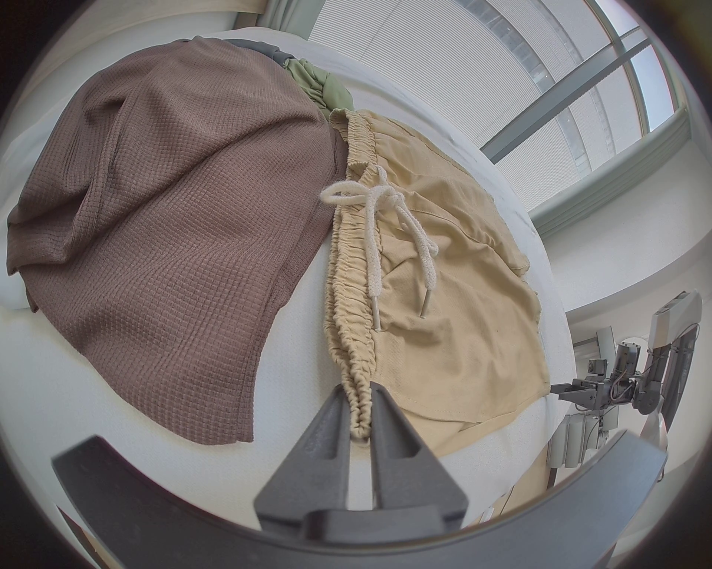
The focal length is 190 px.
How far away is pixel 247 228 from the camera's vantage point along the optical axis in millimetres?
95

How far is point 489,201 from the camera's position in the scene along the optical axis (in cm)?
38.3

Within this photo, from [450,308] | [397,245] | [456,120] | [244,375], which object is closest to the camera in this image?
[244,375]

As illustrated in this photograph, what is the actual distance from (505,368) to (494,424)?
0.07 m

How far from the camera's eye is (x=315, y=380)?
0.10 meters

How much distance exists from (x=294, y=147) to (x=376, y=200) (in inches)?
3.01

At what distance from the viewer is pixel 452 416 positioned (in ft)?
0.39

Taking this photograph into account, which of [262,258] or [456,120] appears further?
[456,120]

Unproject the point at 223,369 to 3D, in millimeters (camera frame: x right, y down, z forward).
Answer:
(-54, 34, 64)

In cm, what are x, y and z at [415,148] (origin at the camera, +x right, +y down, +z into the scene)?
(7.1, -16.5, 19.6)

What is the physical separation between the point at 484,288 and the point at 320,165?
23.8 cm

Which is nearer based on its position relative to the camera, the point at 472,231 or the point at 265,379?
the point at 265,379

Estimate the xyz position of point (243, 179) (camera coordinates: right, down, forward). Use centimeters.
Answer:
(-6.7, -6.3, 9.5)

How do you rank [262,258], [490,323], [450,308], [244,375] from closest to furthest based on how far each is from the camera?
[244,375]
[262,258]
[450,308]
[490,323]

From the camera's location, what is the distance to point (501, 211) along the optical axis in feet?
1.49

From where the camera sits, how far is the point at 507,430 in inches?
6.30

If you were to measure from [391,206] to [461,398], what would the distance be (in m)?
0.16

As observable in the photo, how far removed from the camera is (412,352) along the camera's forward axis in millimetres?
123

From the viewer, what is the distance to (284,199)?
0.12 meters

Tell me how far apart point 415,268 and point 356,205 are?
0.194 feet

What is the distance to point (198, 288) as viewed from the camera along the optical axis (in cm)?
6.9

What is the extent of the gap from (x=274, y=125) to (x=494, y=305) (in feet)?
1.00

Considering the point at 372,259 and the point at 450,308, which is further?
the point at 450,308
